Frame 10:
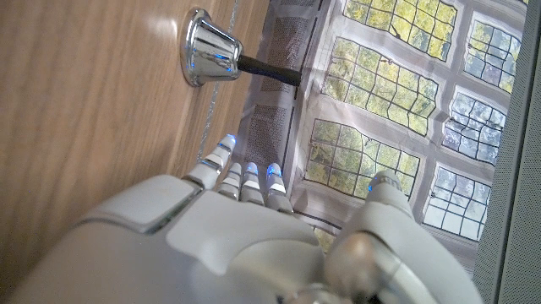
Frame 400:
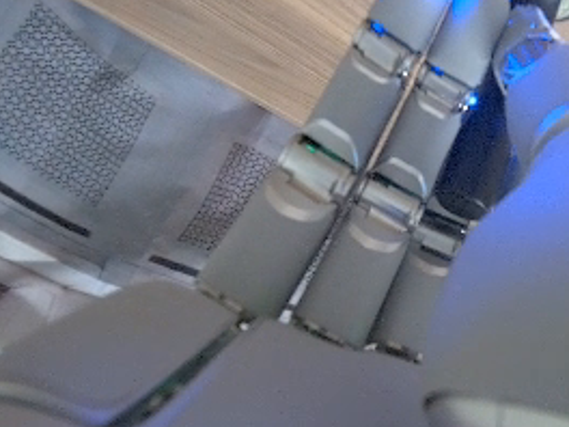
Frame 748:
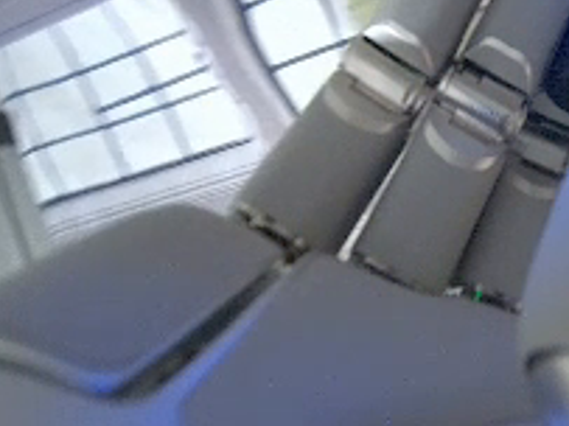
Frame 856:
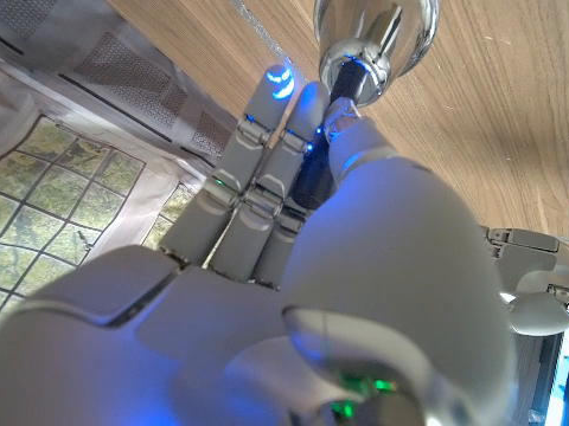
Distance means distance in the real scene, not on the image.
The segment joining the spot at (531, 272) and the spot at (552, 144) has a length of fifteen centimetres.
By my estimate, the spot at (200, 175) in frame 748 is sixty-seven centimetres from the camera.
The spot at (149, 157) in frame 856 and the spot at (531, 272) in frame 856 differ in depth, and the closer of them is the spot at (531, 272) in frame 856.
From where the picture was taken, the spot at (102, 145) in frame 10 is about thirteen centimetres away.
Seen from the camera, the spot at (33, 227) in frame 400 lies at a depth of forty-five centimetres.
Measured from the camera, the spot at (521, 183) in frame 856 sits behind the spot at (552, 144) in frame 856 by eight centimetres.
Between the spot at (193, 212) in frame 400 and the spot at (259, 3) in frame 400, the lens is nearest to the spot at (259, 3) in frame 400.
